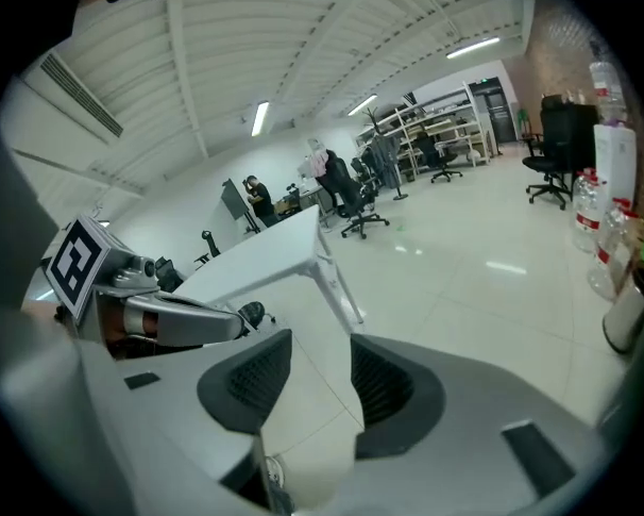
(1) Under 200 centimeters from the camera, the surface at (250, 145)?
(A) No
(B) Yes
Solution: (A) No
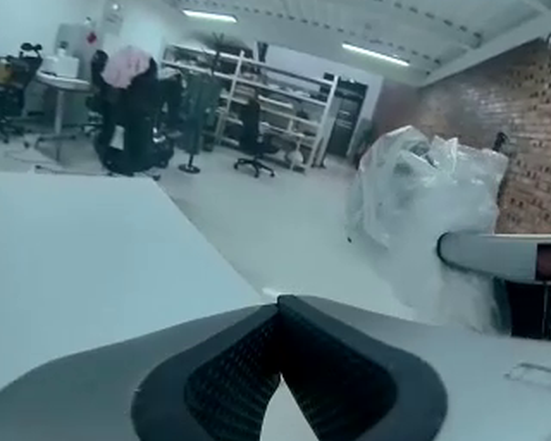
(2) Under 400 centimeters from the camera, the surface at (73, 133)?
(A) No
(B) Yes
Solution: (B) Yes
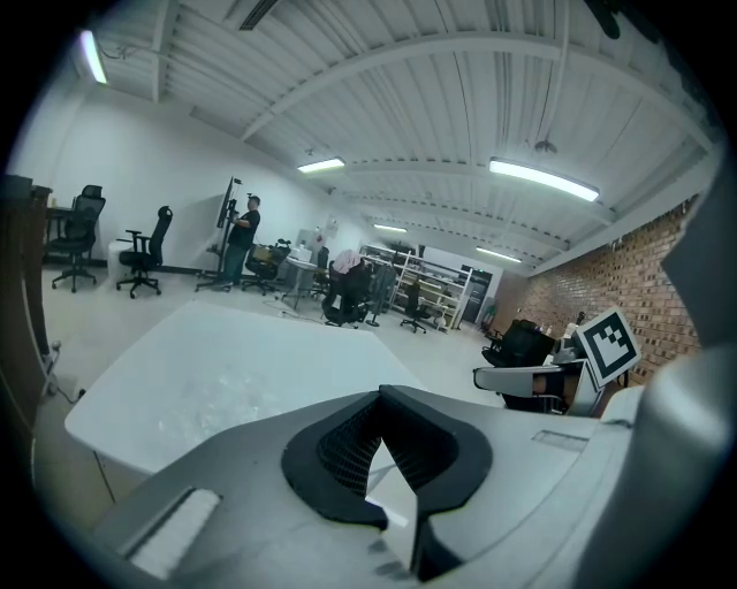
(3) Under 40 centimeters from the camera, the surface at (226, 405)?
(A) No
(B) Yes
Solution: (B) Yes
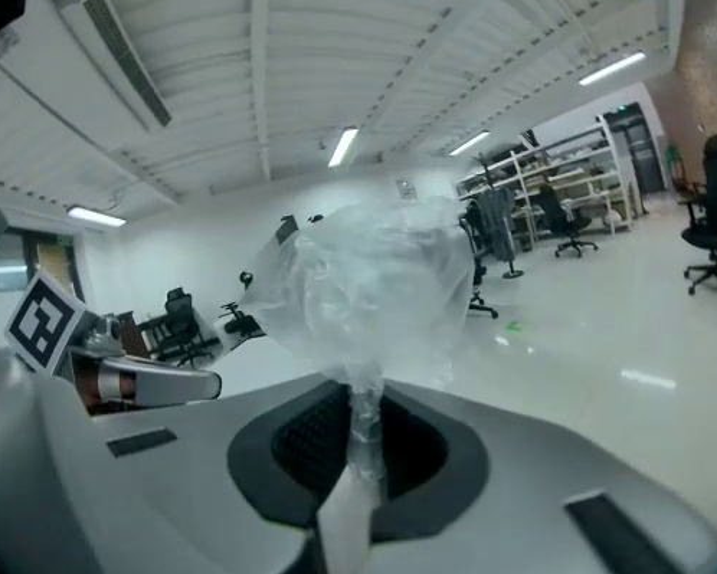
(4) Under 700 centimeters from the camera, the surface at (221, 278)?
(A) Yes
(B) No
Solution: (A) Yes
